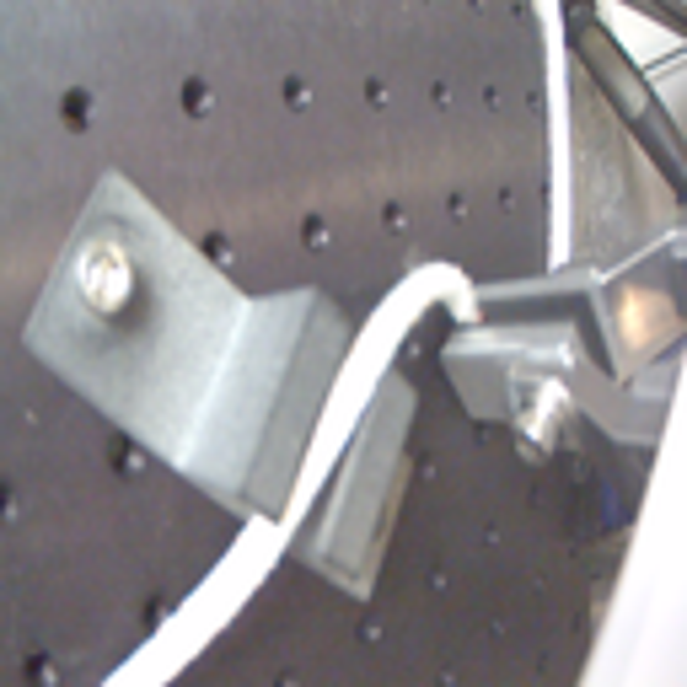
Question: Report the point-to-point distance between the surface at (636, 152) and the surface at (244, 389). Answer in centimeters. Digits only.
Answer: 57.6

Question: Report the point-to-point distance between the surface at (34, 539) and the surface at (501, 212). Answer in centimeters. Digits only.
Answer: 14.1

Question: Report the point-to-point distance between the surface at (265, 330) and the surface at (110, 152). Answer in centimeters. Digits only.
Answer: 3.9

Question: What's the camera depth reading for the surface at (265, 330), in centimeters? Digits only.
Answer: 9.8

